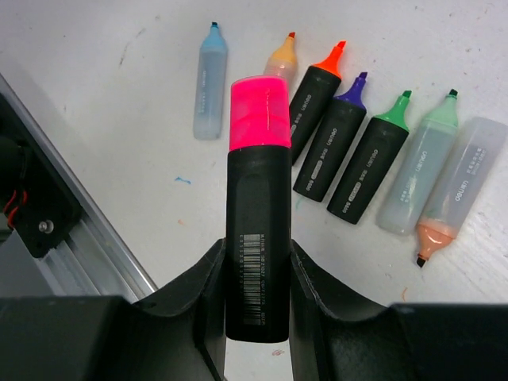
| the held cap width across | 2.4 cm |
| which nearer the end pen at pixel 460,190 vs the held pen at pixel 256,239 | the held pen |
| true distance the held pen at pixel 256,239 to the held cap at pixel 259,113 | 4.9 cm |
